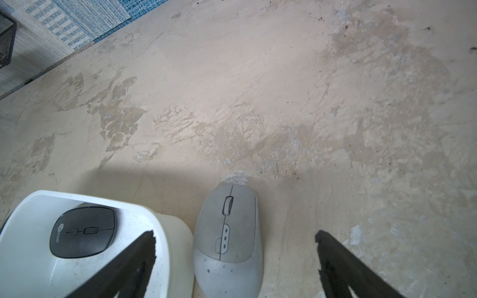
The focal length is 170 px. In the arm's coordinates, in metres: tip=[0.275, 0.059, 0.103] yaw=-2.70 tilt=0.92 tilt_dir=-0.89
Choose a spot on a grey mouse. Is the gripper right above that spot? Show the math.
Grey mouse: at (228, 232)
Going straight down, the gripper lands at: (258, 237)
Gap right in the image ≈ -0.026 m
Gap up in the image ≈ 0.003 m
Image right, in the arm's axes = (cos(yaw), sin(yaw)) = (cos(-2.70), sin(-2.70)) = (-0.904, -0.427)
Image up, in the arm's axes = (-sin(yaw), cos(yaw)) = (0.427, -0.904)
Move = gap right × image right + gap up × image up = -0.026 × (-0.904, -0.427) + 0.003 × (0.427, -0.904) = (0.025, 0.008) m
Target = tip + move = (0.275, 0.059) + (0.025, 0.008) = (0.300, 0.067) m
Length of the move = √(0.025² + 0.008²) = 0.026 m
Lined up (within 0.02 m)? 0.026 ≥ 0.02, so no
